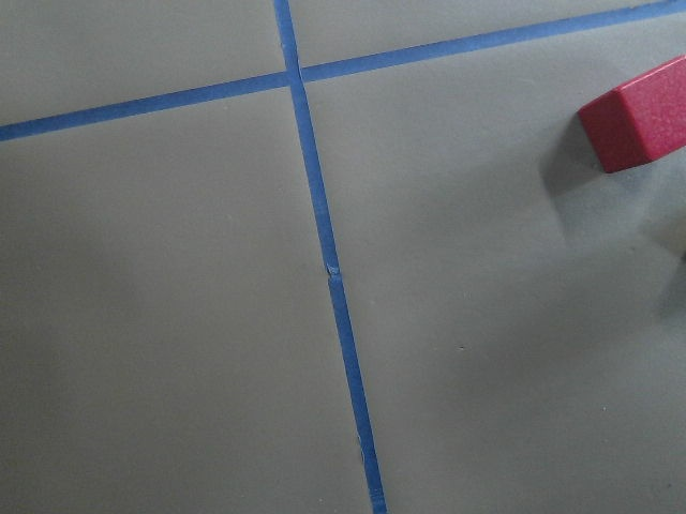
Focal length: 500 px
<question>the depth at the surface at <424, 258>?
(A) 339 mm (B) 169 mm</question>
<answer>A</answer>
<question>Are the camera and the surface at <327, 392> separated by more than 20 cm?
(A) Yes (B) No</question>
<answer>A</answer>
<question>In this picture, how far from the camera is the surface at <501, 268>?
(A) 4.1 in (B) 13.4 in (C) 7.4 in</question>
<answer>B</answer>
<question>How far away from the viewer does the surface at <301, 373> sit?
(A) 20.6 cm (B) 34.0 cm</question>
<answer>B</answer>
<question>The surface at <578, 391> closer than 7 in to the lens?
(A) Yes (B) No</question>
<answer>B</answer>
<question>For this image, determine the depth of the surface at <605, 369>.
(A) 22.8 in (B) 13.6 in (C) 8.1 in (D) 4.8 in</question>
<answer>B</answer>
